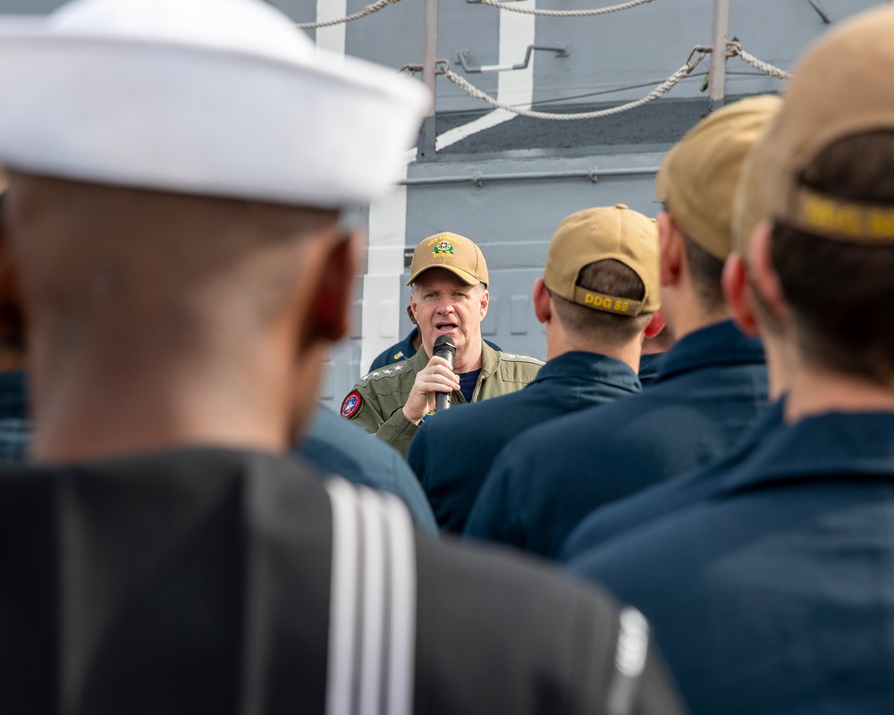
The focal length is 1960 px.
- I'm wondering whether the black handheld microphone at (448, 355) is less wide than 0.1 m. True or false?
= true
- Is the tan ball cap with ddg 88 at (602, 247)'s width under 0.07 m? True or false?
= false
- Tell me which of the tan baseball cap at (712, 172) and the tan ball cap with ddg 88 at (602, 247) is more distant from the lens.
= tan ball cap with ddg 88
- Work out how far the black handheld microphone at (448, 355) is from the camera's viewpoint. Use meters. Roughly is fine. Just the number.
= 4.3
